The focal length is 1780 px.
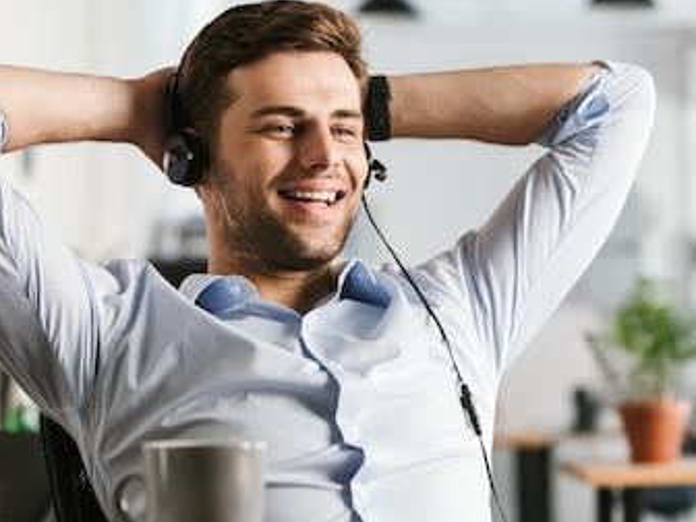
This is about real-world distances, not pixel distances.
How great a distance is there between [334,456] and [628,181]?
628 mm

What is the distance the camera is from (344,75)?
1.98 metres

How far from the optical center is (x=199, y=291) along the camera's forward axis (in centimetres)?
193

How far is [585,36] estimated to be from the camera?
11.0 m

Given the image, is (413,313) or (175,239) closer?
(413,313)

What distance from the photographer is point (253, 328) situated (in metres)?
1.89

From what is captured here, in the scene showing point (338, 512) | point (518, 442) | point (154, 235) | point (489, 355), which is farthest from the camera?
point (154, 235)

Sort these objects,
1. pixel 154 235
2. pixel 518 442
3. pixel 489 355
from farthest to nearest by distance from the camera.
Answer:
pixel 154 235 → pixel 518 442 → pixel 489 355

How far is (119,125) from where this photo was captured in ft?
6.55

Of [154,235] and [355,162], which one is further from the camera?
[154,235]

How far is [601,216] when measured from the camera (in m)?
2.14

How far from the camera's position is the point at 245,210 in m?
2.01

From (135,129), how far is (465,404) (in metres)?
0.49

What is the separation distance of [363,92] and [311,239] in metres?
0.19

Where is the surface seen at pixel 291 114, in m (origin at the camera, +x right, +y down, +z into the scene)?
(-0.06, -0.16, 1.98)

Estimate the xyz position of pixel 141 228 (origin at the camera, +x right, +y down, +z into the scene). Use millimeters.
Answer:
(-1014, -158, 8797)

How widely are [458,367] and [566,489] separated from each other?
8507mm

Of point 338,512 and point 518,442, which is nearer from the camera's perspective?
point 338,512

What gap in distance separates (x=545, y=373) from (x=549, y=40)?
2082mm

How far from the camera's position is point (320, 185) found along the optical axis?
6.51 feet

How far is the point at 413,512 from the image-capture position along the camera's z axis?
1756 mm

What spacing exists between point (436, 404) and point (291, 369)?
0.16 metres

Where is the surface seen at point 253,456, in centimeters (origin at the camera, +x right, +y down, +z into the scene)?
(-7, 14, 124)
